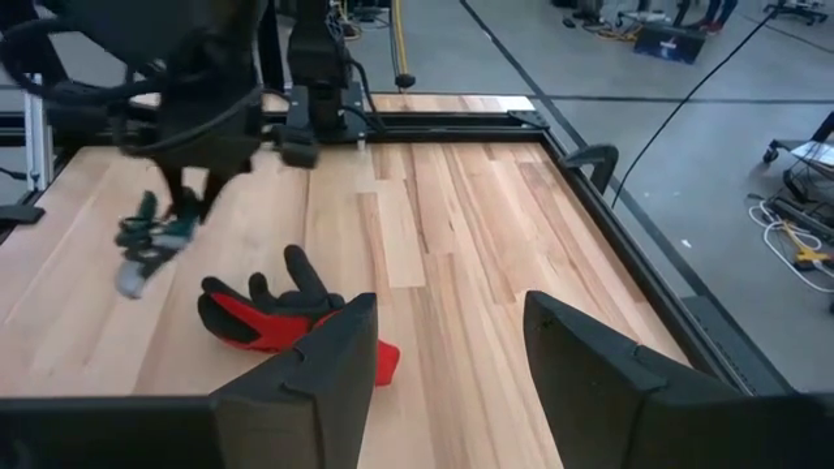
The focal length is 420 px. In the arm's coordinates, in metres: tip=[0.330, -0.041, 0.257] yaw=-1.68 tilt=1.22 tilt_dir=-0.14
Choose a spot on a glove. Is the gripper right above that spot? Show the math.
Glove: pixel (258, 323)
Going straight down, the gripper lands: below the image
Error right in the image ≈ -0.126 m
Error up in the image ≈ 0.153 m
Image right, in the arm's axes = (cos(yaw), sin(yaw)) = (cos(-1.68), sin(-1.68)) = (-0.109, -0.994)
Image up, in the arm's axes = (-sin(yaw), cos(yaw)) = (0.994, -0.109)
Move = error right × image right + error up × image up = -0.126 × (-0.109, -0.994) + 0.153 × (0.994, -0.109) = (0.166, 0.109) m
New position = tip + move = (0.330, -0.041) + (0.166, 0.109) = (0.496, 0.068) m
Length of the move = √(0.166² + 0.109²) = 0.199 m
Lined up (within 0.02 m)? 0.199 ≥ 0.02, so no
